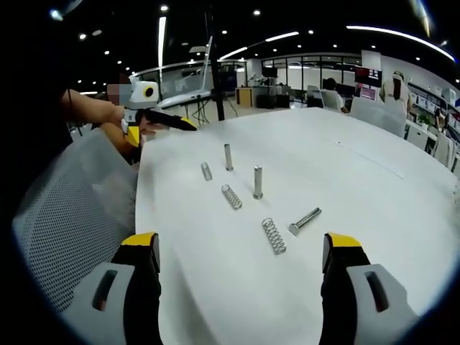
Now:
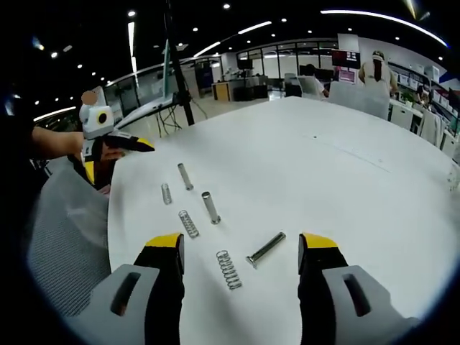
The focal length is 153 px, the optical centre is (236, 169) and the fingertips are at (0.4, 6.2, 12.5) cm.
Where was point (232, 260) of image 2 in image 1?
[276, 227]
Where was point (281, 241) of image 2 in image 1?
[318, 214]
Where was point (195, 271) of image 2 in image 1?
[240, 237]
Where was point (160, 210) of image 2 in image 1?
[199, 186]
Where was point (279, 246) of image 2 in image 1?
[317, 219]
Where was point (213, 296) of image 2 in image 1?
[258, 260]
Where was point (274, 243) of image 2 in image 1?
[313, 215]
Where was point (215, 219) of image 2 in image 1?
[258, 194]
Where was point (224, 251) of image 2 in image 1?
[269, 219]
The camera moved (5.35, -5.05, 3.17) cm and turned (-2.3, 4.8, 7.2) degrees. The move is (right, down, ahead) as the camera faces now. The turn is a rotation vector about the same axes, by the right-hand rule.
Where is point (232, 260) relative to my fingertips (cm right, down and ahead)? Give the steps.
In image 1: (276, 227)
Lens distortion: too large to triangulate
Depth by eye: about 17.4 cm
Right of the camera: about -0.5 cm
Down from the camera: about 11.9 cm
From the fingertips = (right, down, depth) - fingertips = (-0.5, 11.9, 17.4) - (0.4, 6.2, 12.5) = (-0.9, 5.7, 4.9) cm
Between the fingers? no
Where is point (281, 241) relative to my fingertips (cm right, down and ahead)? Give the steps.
In image 1: (318, 214)
Lens distortion: large, but it has little effect on this depth
Corrected for the turn = (318, 214) rotated by (2.3, -4.8, -7.2) degrees = (306, 196)
Disparity in y = 196 - 241 = -45 px
Pixels from centre = 196 - 169 = 27 px
Depth = (focal length * move down - pixels from centre * move ahead) / disparity = (153 * (-5.05) - 27 * 3.17) / (-45) = (-772.65 - 85.59) / (-45) = -858.24 / (-45) = 19.1 cm
Right of the camera: about 6.4 cm
Down from the camera: about 10.0 cm
From the fingertips = (right, down, depth) - fingertips = (6.4, 10.0, 19.1) - (0.4, 6.2, 12.5) = (6.0, 3.8, 6.6) cm
Between the fingers? no
